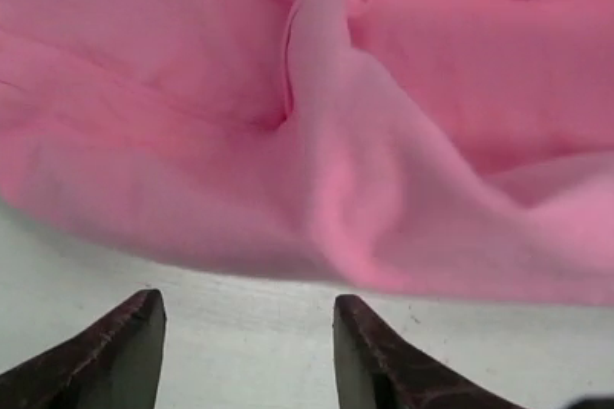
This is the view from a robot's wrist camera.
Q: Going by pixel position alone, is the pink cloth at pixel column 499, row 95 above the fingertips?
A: Yes.
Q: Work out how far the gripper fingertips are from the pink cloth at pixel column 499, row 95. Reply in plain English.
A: The separation between the fingertips and the pink cloth at pixel column 499, row 95 measures 214 millimeters.
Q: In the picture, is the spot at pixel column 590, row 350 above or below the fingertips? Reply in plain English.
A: The spot at pixel column 590, row 350 appears below the fingertips in the picture.
